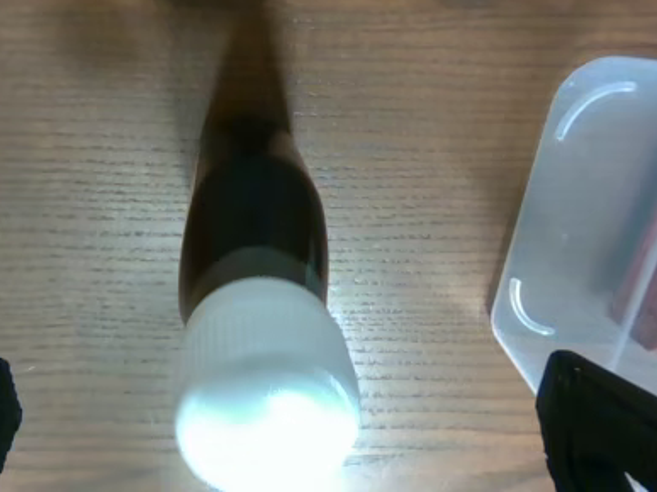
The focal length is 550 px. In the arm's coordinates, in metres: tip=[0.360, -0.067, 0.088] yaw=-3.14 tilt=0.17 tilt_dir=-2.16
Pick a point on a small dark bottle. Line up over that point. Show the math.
Small dark bottle: pixel (265, 374)
Going straight down, the gripper lands at: (258, 382)
Gap right in the image ≈ 0.000 m
Gap up in the image ≈ 0.011 m
Image right, in the arm's axes = (cos(yaw), sin(yaw)) = (cos(-3.14), sin(-3.14)) = (-1.000, -0.002)
Image up, in the arm's axes = (-sin(yaw), cos(yaw)) = (0.002, -1.000)
Move = gap right × image right + gap up × image up = 0.000 × (-1.000, -0.002) + 0.011 × (0.002, -1.000) = (0.000, -0.011) m
Target = tip + move = (0.360, -0.067) + (0.000, -0.011) = (0.360, -0.078) m
Length of the move = √(0.000² + (-0.011)²) = 0.011 m
Lined up before the move (within 0.02 m)? 0.011 < 0.02, so yes
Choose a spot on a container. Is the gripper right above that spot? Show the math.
Container: pixel (654, 279)
Going straight down, the gripper lands at: (258, 382)
Gap right in the image ≈ 0.143 m
Gap up in the image ≈ -0.024 m (as if seen from straight overhead; perspective puts the point's pixel above the landing spot)
Image right, in the arm's axes = (cos(yaw), sin(yaw)) = (cos(-3.14), sin(-3.14)) = (-1.000, -0.002)
Image up, in the arm's axes = (-sin(yaw), cos(yaw)) = (0.002, -1.000)
Move = gap right × image right + gap up × image up = 0.143 × (-1.000, -0.002) + (-0.024) × (0.002, -1.000) = (-0.143, 0.024) m
Target = tip + move = (0.360, -0.067) + (-0.143, 0.024) = (0.217, -0.043) m
Length of the move = √((-0.143)² + 0.024²) = 0.145 m
Lined up (within 0.02 m)? 0.145 ≥ 0.02, so no
